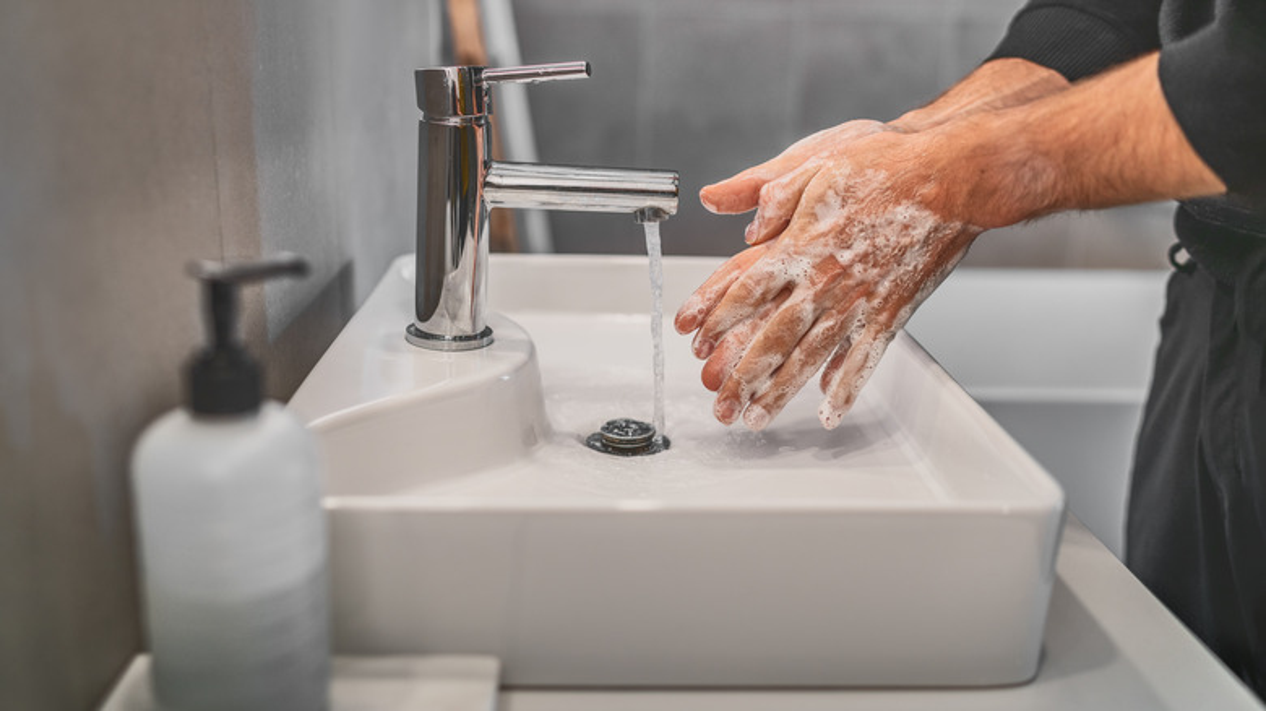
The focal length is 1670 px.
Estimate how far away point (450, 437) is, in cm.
85.9
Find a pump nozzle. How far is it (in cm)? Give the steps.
Pixel: (223, 348)
Endpoints: (213, 413), (247, 262)
Span in pixels = √((247 − 213)² + (413 − 262)²) = 155 px
Actual span ≈ 5.6 cm
Depth = focal length × actual span ÷ span in pixels = 1670 × 5.6 ÷ 155 = 60.3 cm
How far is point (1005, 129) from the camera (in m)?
0.90
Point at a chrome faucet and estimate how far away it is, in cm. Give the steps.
Pixel: (489, 189)
Endpoints: (408, 338), (577, 62)
Span in pixels = √((577 − 408)² + (338 − 62)²) = 324 px
Actual span ≈ 17.6 cm
Depth = focal length × actual span ÷ span in pixels = 1670 × 17.6 ÷ 324 = 90.7 cm
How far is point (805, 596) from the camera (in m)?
0.74
